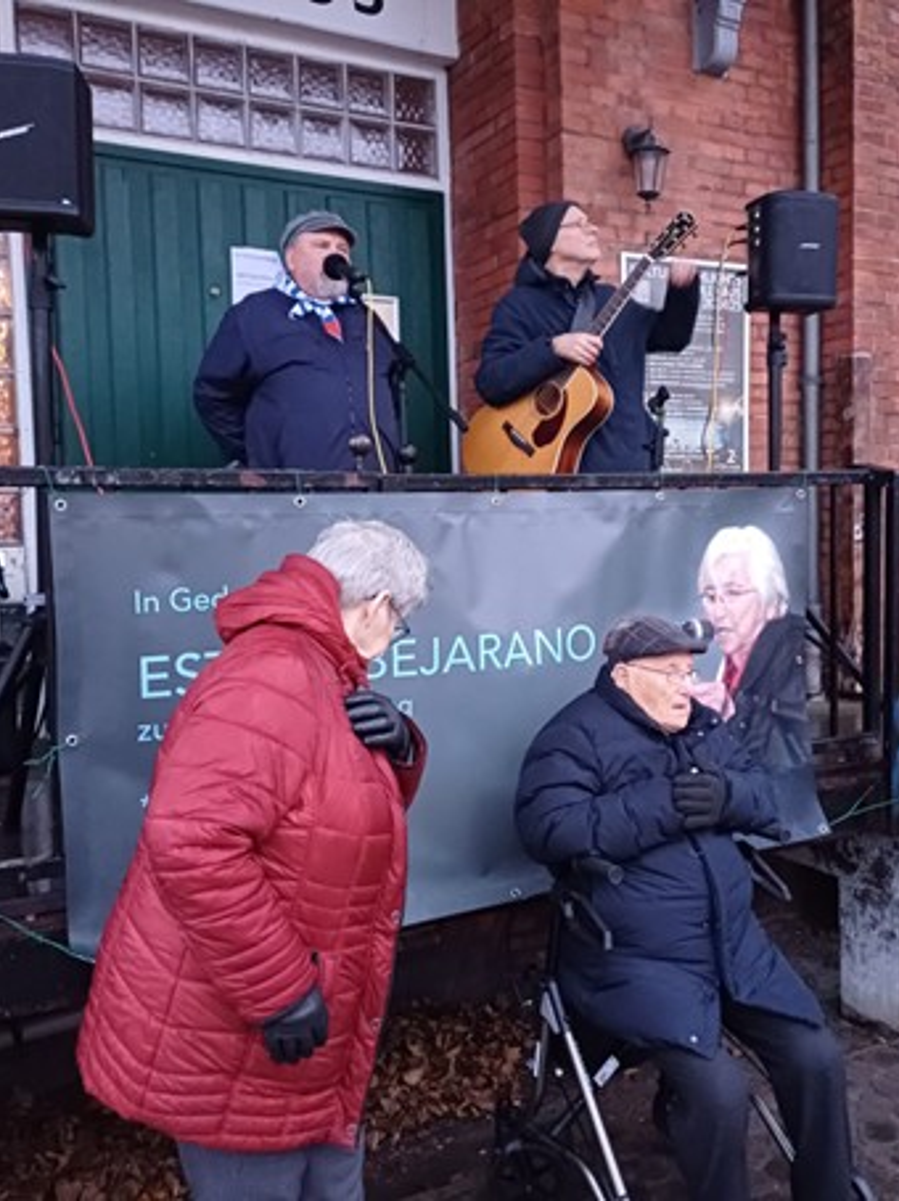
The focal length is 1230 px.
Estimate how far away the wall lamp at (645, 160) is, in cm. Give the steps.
Edges: (633, 126), (655, 200)
Real size ≈ 34.6 cm
Size in the image = √((655 - 633)² + (200 - 126)²) = 77 px
Depth = focal length × real size / size in the image = 1230 × 34.6 / 77 = 552.7 cm
